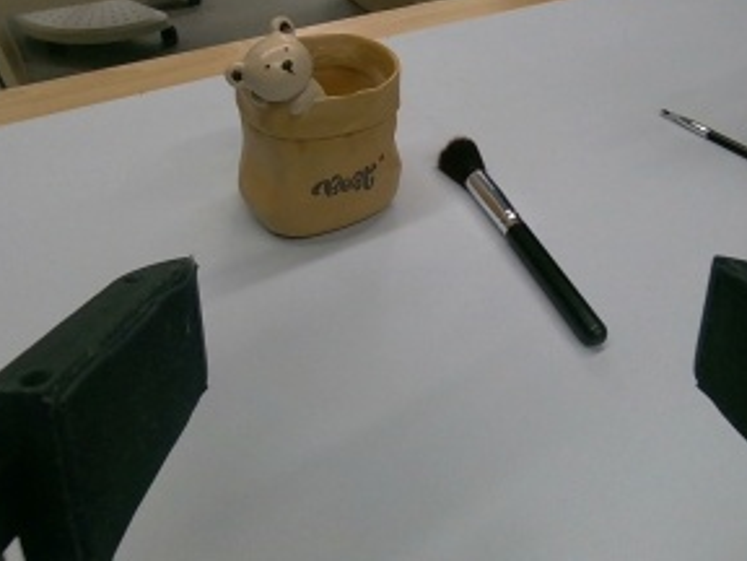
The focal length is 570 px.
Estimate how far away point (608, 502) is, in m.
0.197
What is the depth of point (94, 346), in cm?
6.8
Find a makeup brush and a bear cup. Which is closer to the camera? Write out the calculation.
Makeup brush: at (522, 242), depth ~ 27.9 cm
Bear cup: at (320, 133), depth ~ 25.0 cm
Compare the depths: 25.0 < 27.9
Closer to the camera: bear cup
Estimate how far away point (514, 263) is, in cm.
28.3
